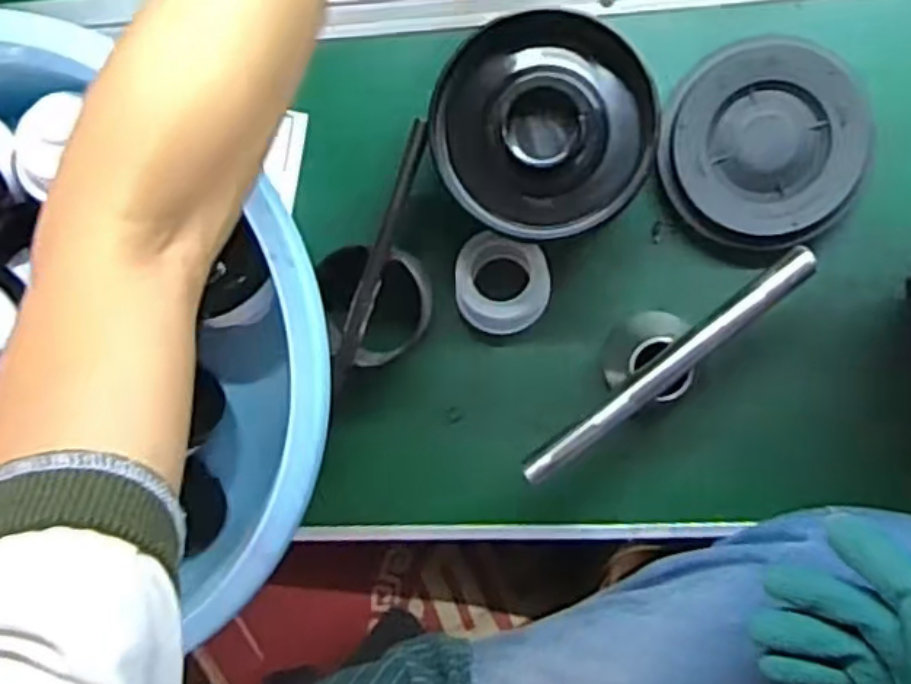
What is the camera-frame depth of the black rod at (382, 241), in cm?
50.0
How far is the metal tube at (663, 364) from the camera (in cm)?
48.7
